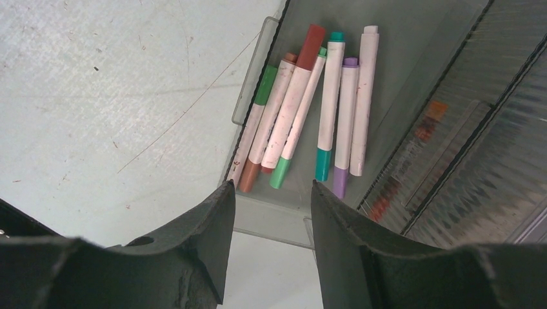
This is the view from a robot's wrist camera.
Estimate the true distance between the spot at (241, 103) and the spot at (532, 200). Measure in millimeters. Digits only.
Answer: 177
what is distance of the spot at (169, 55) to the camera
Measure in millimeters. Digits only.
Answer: 213
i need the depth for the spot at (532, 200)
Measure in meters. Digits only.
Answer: 0.104
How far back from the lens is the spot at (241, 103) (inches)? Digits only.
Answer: 8.5
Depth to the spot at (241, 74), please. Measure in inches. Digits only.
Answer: 8.8
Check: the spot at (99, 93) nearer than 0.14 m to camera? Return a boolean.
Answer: False
